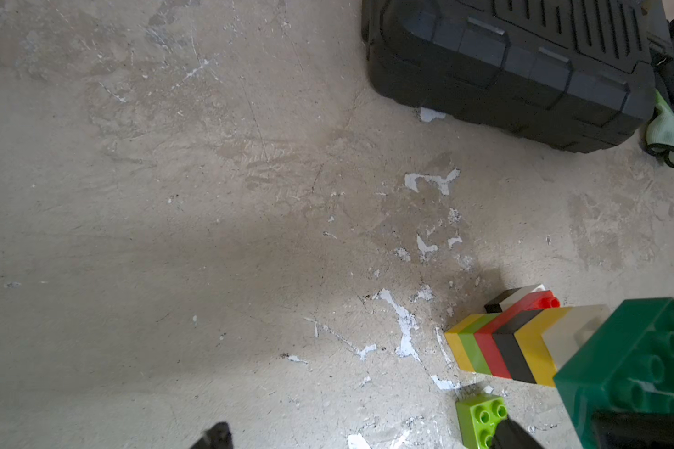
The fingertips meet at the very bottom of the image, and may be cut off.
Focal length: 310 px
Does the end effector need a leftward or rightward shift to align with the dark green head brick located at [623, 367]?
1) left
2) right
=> 2
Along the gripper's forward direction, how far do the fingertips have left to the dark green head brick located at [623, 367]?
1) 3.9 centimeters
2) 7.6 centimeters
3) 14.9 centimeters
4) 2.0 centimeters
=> 4
